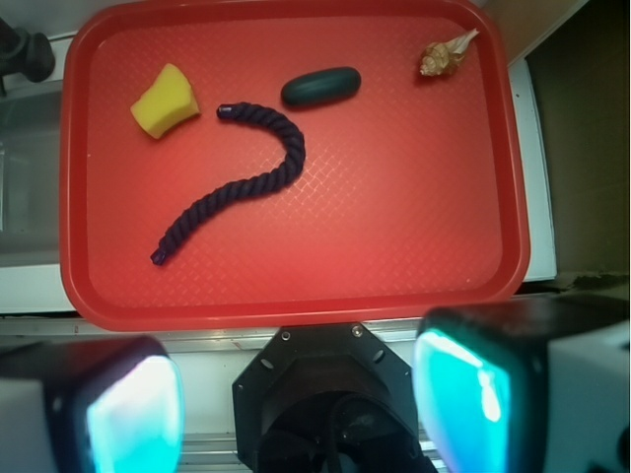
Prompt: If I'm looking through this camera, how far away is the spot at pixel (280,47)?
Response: Roughly 11.9 inches.

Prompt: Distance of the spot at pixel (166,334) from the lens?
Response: Its depth is about 11.5 inches.

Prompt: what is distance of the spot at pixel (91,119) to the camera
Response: 11.6 inches.

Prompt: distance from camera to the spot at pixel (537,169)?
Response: That's 12.4 inches.

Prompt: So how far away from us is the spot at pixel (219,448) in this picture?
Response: Somewhere near 11.5 inches.

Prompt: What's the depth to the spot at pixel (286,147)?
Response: 11.5 inches or so.

